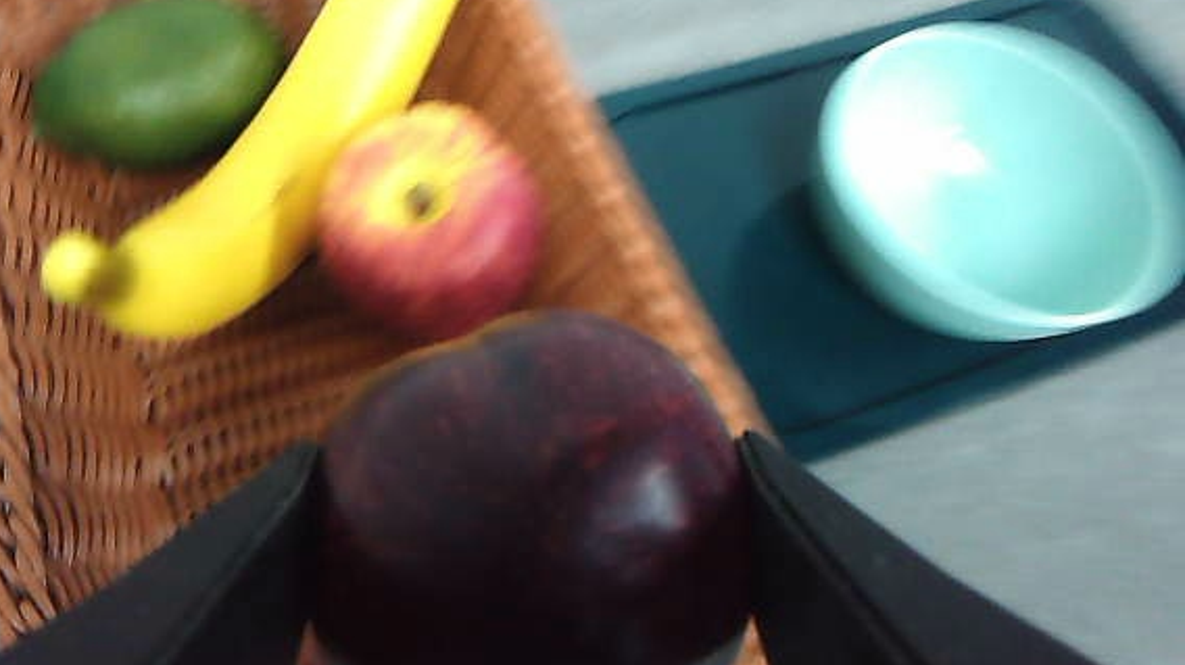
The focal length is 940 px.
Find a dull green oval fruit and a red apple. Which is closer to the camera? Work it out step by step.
Dull green oval fruit: pixel (157, 84), depth ≈ 30.9 cm
Red apple: pixel (430, 219), depth ≈ 27.8 cm
Compare the depths: 27.8 < 30.9
Closer: red apple
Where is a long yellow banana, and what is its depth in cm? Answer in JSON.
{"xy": [228, 240], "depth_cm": 28.3}
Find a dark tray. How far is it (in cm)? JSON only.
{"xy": [843, 372], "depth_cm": 34.8}
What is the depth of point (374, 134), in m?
0.29
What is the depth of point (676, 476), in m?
0.10
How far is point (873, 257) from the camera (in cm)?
32.5
